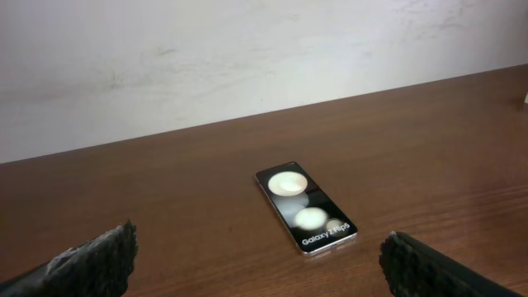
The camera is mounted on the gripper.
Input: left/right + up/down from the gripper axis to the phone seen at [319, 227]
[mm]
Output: Right by 65 millimetres / down by 146 millimetres.
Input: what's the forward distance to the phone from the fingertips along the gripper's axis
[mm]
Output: 169 millimetres.
